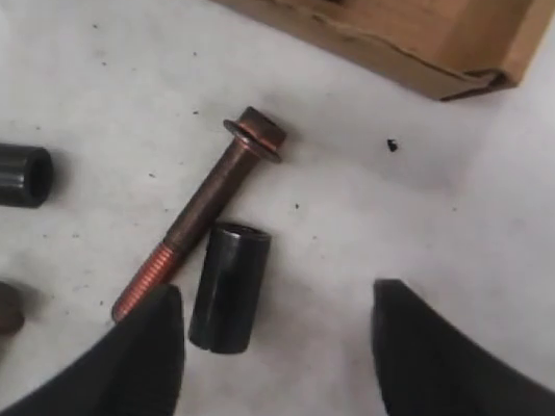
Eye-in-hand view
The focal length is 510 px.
Give the depth of pixel [27, 52] relative to the camera. Report lengths in mm. Tell me briefly.
157 mm, roughly.

Compared with pixel [400, 302], is pixel [55, 34] closer to the camera? Write 1 for yes and 0 for no.
0

What is the distance between pixel [449, 401] and pixel [376, 23], measured point to point? Report lengths in mm. Answer in a sentence.
The distance is about 117 mm.

Of pixel [376, 23] and pixel [457, 404], which one is farther from the camera? Answer in a sentence.
It's pixel [376, 23].

Which of the two, pixel [87, 21] or pixel [449, 401], is further from the camera? Answer in a sentence.
I'd go with pixel [87, 21].

Please compute the straight-line distance between pixel [55, 34] and pixel [87, 21]. Report lengths in mm. Tell me briefly.
11 mm

